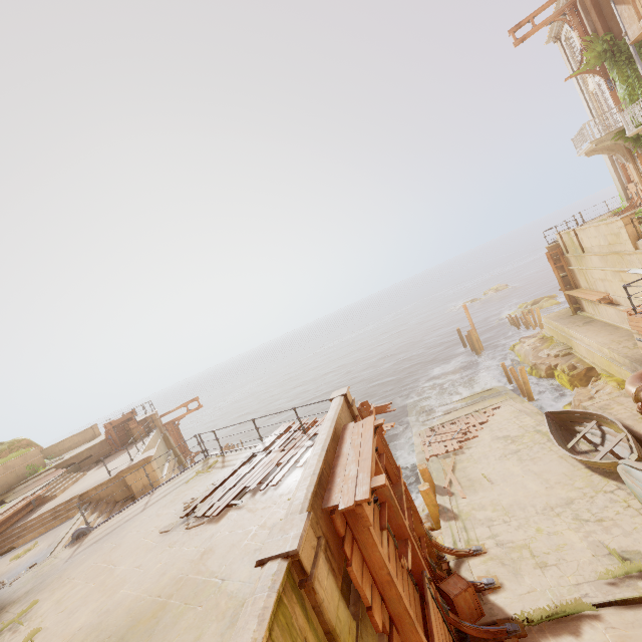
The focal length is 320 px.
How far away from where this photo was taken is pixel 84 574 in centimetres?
779

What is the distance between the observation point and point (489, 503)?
35.6 ft

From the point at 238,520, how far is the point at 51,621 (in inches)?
157

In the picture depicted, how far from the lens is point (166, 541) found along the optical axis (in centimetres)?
760

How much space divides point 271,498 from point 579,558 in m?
7.23

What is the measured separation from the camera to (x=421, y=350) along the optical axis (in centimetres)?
4778

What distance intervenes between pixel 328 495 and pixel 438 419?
65.6 ft

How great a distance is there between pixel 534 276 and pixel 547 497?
69.1 metres

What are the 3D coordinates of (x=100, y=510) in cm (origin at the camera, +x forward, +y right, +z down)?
(1373, -942, 809)

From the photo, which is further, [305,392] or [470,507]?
[305,392]

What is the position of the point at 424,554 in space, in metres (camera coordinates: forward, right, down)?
(7.82, 2.53, 5.68)

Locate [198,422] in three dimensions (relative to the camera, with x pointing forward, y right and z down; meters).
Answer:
(75.06, -28.73, 23.81)

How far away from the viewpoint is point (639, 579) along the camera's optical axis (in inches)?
251

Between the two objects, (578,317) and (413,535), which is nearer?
(413,535)

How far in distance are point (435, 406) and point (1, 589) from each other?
24.0m

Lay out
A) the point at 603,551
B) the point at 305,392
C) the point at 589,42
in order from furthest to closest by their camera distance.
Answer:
the point at 305,392
the point at 589,42
the point at 603,551

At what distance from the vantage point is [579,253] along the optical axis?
62.4ft

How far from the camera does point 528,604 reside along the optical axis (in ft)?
22.1

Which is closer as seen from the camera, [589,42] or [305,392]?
[589,42]

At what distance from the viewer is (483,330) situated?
143 ft

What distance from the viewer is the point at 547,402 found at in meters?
20.2

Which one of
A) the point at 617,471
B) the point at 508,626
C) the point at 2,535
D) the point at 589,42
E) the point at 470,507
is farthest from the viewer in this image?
the point at 589,42

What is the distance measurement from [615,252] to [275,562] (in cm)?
1956
